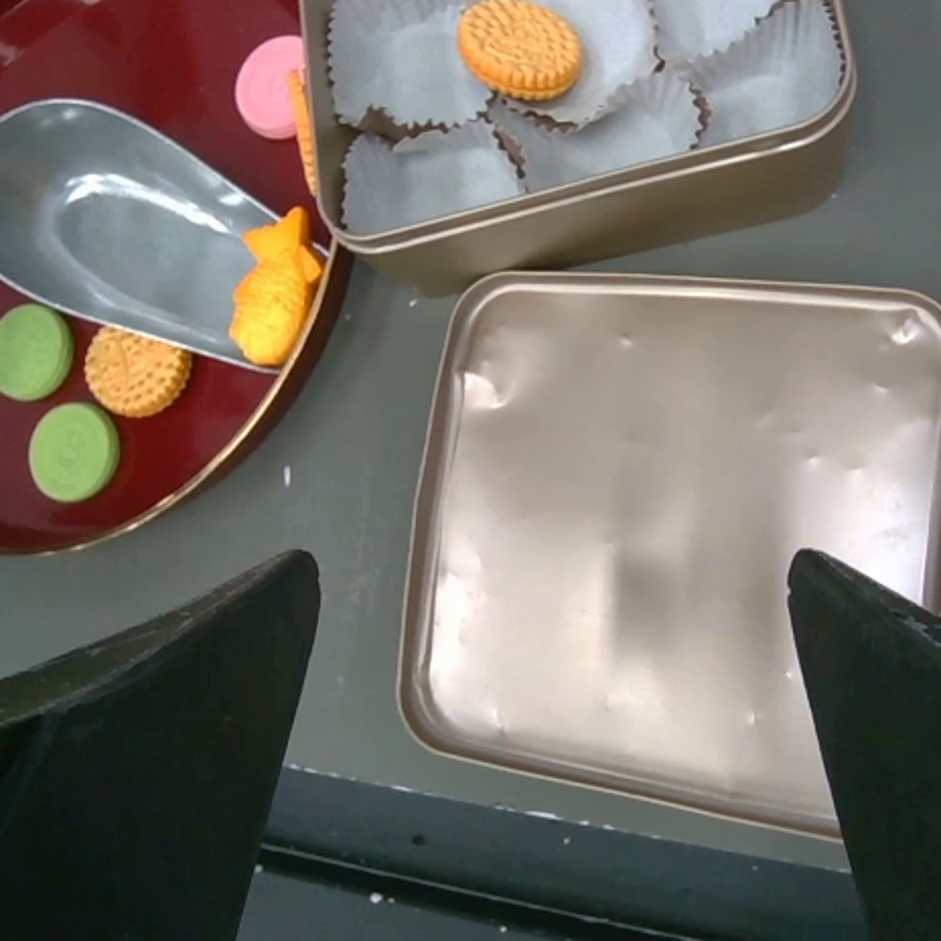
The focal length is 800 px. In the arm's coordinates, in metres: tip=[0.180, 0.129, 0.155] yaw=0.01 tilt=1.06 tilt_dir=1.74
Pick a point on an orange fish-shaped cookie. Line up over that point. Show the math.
Orange fish-shaped cookie: pixel (274, 280)
Spot straight below the gripper: (665, 580)
Offset right in the picture ≈ -0.152 m
Offset up in the picture ≈ 0.119 m
Picture right, in the arm's axes = (cos(yaw), sin(yaw)) = (cos(0.01), sin(0.01)) = (1.000, 0.010)
Picture up, in the arm's axes = (-sin(yaw), cos(yaw)) = (-0.010, 1.000)
Move = offset right × picture right + offset up × picture up = -0.152 × (1.000, 0.010) + 0.119 × (-0.010, 1.000) = (-0.153, 0.117) m
Goal = tip + move = (0.180, 0.129) + (-0.153, 0.117) = (0.027, 0.246) m
Length of the move = √((-0.153)² + 0.117²) = 0.193 m
Lined up before the move (within 0.02 m)? 0.193 ≥ 0.02, so no
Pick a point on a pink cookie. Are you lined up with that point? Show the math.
Pink cookie: pixel (274, 86)
Spot straight below the gripper: (665, 580)
Offset right in the picture ≈ -0.167 m
Offset up in the picture ≈ 0.214 m
Picture right, in the arm's axes = (cos(yaw), sin(yaw)) = (cos(0.01), sin(0.01)) = (1.000, 0.010)
Picture up, in the arm's axes = (-sin(yaw), cos(yaw)) = (-0.010, 1.000)
Move = offset right × picture right + offset up × picture up = -0.167 × (1.000, 0.010) + 0.214 × (-0.010, 1.000) = (-0.169, 0.212) m
Goal = tip + move = (0.180, 0.129) + (-0.169, 0.212) = (0.011, 0.341) m
Length of the move = √((-0.169)² + 0.212²) = 0.271 m
Lined up (within 0.02 m)? 0.271 ≥ 0.02, so no
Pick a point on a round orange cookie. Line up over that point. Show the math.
Round orange cookie: pixel (136, 370)
Spot straight below the gripper: (665, 580)
Offset right in the picture ≈ -0.227 m
Offset up in the picture ≈ 0.089 m
Picture right, in the arm's axes = (cos(yaw), sin(yaw)) = (cos(0.01), sin(0.01)) = (1.000, 0.010)
Picture up, in the arm's axes = (-sin(yaw), cos(yaw)) = (-0.010, 1.000)
Move = offset right × picture right + offset up × picture up = -0.227 × (1.000, 0.010) + 0.089 × (-0.010, 1.000) = (-0.228, 0.087) m
Goal = tip + move = (0.180, 0.129) + (-0.228, 0.087) = (-0.048, 0.216) m
Length of the move = √((-0.228)² + 0.087²) = 0.244 m
Lined up before the move (within 0.02 m)? 0.244 ≥ 0.02, so no
